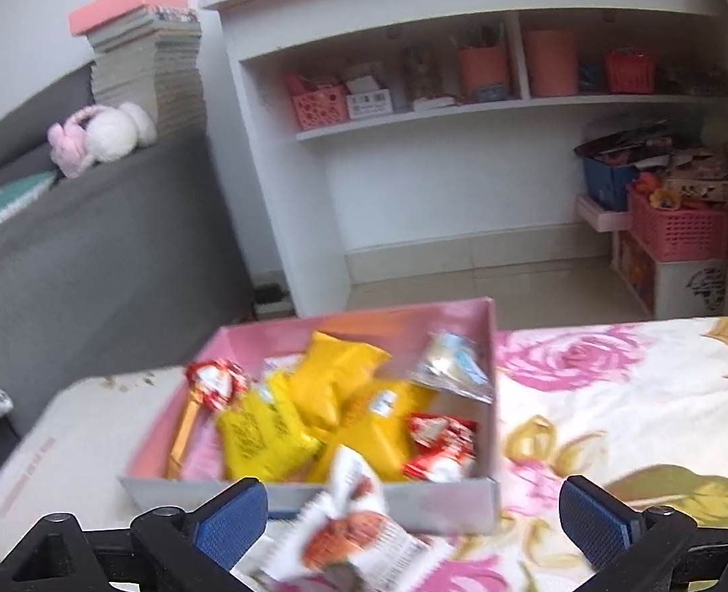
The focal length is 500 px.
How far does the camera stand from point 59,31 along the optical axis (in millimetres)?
1069

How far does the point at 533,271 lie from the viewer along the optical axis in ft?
4.05

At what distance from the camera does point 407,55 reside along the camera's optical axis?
3.379 ft

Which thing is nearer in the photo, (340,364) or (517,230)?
(340,364)

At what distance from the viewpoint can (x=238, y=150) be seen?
1.20 metres

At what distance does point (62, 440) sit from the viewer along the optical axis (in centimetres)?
43.9

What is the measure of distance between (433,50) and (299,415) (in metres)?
0.97

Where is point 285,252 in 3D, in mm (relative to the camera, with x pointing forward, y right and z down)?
(913, -145, -81)

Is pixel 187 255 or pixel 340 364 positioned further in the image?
pixel 187 255

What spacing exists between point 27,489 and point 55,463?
4.2 centimetres

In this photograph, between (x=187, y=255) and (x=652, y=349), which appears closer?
(x=652, y=349)

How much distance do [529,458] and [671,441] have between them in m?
0.10

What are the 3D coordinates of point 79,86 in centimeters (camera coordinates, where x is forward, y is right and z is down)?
(92.9, -64.7, -49.1)

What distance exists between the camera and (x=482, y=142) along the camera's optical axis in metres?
1.16

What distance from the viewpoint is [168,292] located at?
0.94 m

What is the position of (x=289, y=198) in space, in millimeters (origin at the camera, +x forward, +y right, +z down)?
(960, -146, -192)

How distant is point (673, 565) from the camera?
0.06 meters

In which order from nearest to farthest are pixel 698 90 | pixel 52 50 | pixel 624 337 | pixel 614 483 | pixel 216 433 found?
pixel 614 483 < pixel 216 433 < pixel 624 337 < pixel 698 90 < pixel 52 50

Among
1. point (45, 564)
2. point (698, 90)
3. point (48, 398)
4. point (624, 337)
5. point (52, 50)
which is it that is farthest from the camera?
point (52, 50)

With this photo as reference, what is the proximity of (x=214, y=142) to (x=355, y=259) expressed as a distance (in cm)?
49.1

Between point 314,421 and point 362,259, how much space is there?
1.03 metres

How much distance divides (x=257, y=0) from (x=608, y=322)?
3.022 feet

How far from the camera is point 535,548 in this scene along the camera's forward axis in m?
0.23
